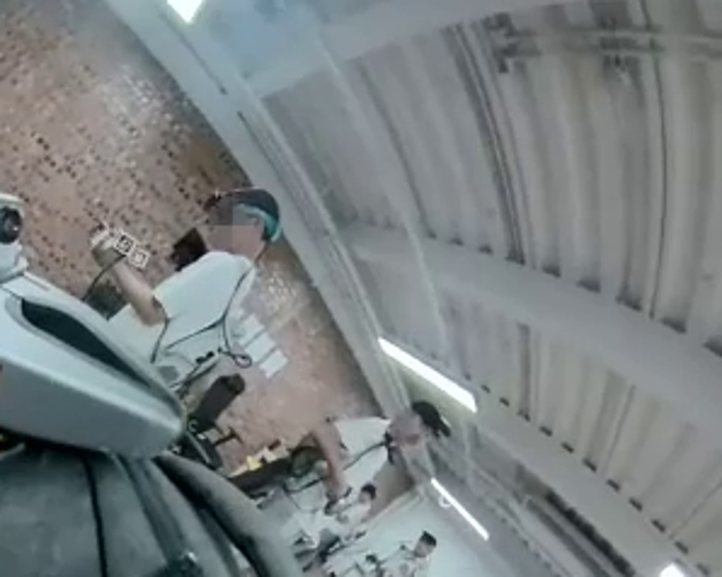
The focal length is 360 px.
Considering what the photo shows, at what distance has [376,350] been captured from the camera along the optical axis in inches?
177.33

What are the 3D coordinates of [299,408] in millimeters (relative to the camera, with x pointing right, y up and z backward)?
(-717, -1478, -4457)

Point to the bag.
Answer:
[15, 520]

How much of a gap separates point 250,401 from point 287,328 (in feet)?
3.16

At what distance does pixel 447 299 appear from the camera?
3393 mm

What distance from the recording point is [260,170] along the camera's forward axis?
350.1 cm

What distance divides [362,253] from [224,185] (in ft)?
4.64

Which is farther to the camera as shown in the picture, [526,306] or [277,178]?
[277,178]

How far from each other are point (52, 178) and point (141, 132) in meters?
0.88

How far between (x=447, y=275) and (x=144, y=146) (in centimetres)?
265.6

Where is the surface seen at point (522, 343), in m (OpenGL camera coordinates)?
(1.212, -0.349, -2.901)

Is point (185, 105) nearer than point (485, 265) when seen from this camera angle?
No

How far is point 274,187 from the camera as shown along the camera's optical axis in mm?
3611

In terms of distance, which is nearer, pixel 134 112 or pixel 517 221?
pixel 517 221

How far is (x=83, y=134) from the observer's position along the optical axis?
8.476ft

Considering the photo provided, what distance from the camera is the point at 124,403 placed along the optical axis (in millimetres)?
119

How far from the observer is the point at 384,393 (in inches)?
190.54

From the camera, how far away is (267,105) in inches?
128.40
